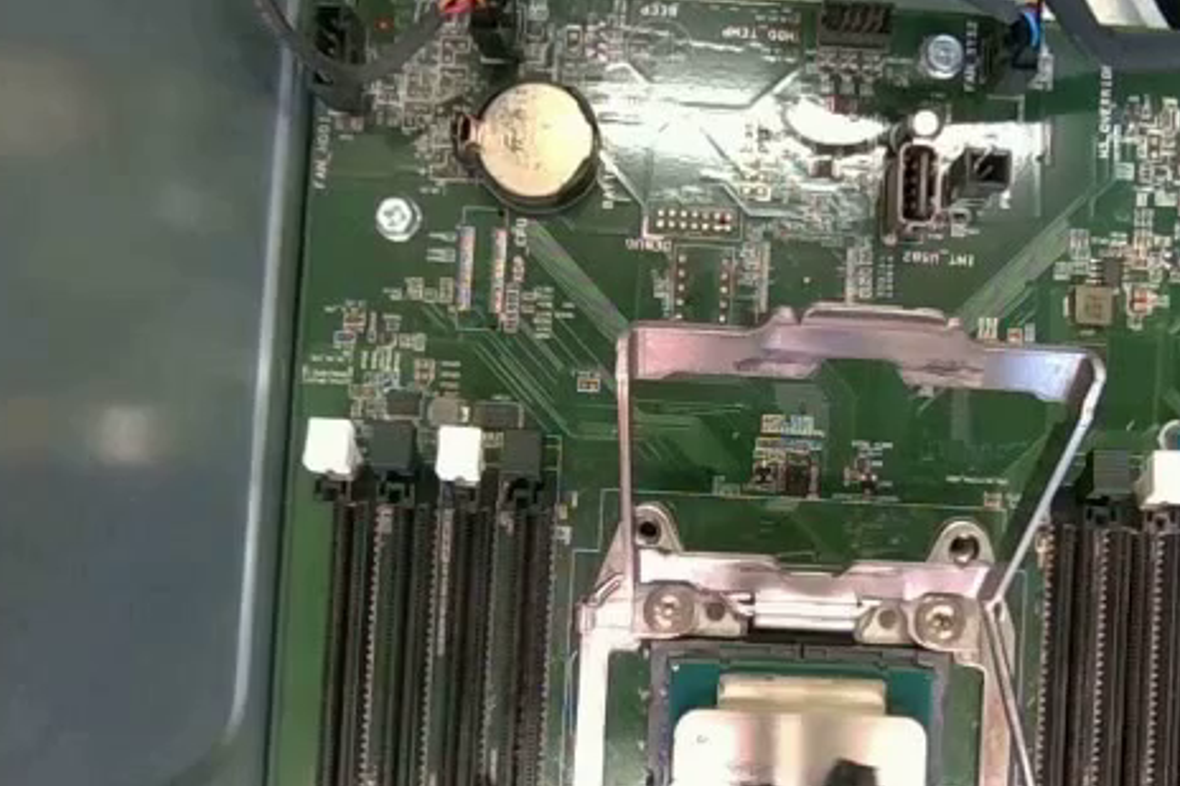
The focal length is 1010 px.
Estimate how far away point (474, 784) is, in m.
0.173
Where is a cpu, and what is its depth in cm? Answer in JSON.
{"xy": [718, 766], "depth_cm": 16.8}
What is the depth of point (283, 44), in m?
0.170
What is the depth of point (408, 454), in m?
0.158
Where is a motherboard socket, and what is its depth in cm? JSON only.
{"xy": [609, 756], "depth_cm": 17.4}
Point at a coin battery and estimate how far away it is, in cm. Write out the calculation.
Position in the image: (540, 141)
Edge pixels: (502, 89), (561, 207)
Span in the image = √((561 − 502)² + (207 − 89)²) = 132 px
Actual span ≈ 2.3 cm
Distance from the camera = focal length × actual span / span in the image = 1010 × 2.3 / 132 = 17.6 cm
